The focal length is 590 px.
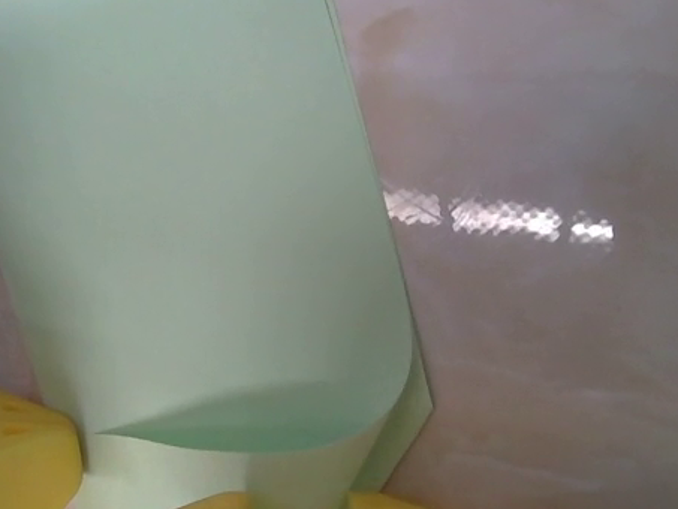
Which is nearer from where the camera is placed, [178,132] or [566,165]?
[566,165]

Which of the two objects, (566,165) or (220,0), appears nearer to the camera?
(566,165)

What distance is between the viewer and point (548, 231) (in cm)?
7.8

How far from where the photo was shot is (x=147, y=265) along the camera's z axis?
110mm

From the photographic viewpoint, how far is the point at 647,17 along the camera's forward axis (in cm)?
7.1

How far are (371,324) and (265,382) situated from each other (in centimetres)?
2.3

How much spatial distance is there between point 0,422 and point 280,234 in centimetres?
7.2

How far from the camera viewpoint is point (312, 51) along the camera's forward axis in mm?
91

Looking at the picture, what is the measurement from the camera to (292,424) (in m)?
0.098

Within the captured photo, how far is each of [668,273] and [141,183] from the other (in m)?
0.086

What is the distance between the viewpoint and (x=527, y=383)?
0.080m

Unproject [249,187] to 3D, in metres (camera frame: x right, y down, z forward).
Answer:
(-0.015, -0.011, 0.097)

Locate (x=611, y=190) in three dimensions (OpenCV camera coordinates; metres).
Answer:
(0.033, -0.008, 0.074)

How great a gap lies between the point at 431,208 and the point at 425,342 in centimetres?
1.9

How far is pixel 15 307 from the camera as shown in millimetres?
133

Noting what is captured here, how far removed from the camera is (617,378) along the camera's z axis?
75 millimetres

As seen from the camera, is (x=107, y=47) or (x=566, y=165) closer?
(x=566, y=165)

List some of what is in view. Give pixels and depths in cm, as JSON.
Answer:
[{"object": "sheet", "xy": [177, 201], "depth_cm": 10.5}]
